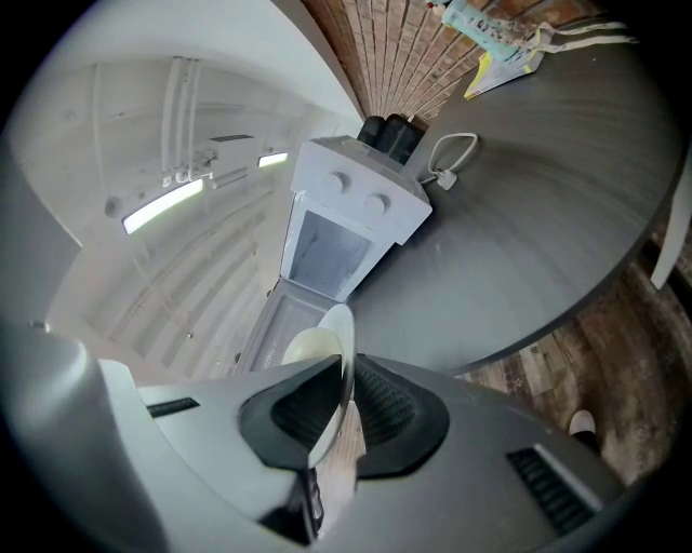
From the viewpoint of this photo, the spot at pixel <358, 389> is 0.098 metres away.
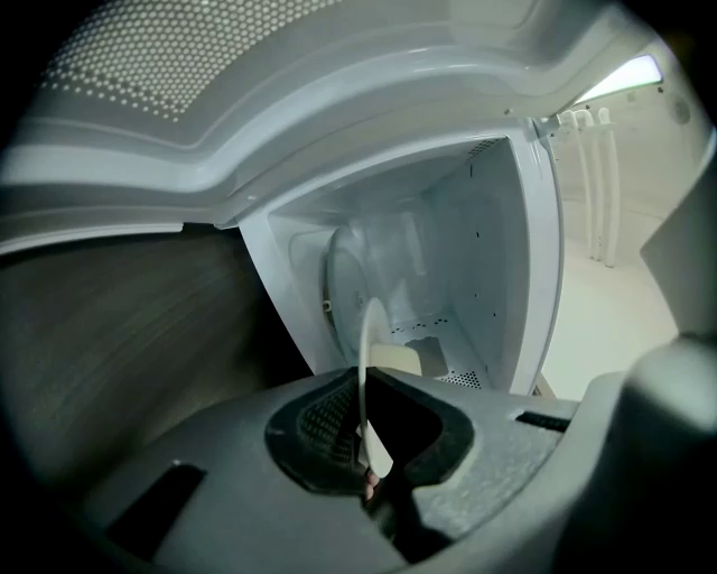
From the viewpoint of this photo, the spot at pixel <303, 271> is 0.148 metres away.
